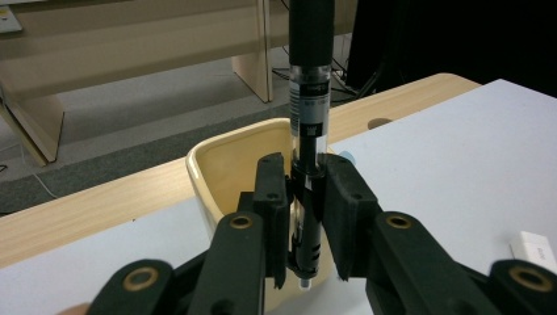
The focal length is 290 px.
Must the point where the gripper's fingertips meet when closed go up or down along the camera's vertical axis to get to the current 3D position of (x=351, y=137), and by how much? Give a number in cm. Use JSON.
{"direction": "up", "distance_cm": 3.5}

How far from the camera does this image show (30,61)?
117.6 centimetres

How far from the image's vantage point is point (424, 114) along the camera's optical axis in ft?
1.362

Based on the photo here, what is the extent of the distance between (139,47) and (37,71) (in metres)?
0.424

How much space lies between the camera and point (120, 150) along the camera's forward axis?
150.4 centimetres

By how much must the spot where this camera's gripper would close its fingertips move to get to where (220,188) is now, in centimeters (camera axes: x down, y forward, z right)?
(1.5, 9.9, -5.3)

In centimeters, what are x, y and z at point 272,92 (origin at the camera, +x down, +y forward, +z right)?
(-44.2, 193.3, -3.9)

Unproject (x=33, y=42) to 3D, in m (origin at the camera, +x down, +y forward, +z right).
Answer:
(-0.466, 1.143, -0.989)

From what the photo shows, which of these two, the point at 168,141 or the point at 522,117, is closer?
the point at 522,117

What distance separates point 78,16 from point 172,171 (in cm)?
120.0

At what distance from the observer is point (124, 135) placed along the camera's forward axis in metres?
1.607

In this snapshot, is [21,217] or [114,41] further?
[114,41]

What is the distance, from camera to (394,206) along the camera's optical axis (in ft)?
0.942

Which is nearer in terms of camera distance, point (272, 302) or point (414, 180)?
point (272, 302)

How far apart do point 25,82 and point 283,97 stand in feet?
4.263

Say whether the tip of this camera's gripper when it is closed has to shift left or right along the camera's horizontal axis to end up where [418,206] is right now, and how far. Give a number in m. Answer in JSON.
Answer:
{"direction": "right", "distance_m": 0.132}

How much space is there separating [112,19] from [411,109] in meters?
1.297

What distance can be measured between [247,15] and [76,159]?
3.770 feet

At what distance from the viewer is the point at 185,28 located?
136.0 centimetres

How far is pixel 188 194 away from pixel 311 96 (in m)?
0.283

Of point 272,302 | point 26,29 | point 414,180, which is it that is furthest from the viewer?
point 26,29

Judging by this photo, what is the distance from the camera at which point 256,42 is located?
156.2 centimetres

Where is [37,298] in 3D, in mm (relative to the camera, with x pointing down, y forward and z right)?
(112, 226, -192)

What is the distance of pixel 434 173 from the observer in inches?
12.68

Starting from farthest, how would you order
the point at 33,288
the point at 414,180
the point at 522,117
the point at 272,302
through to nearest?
the point at 522,117, the point at 414,180, the point at 33,288, the point at 272,302

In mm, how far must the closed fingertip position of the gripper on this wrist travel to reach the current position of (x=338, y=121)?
345

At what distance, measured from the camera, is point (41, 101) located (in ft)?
5.053
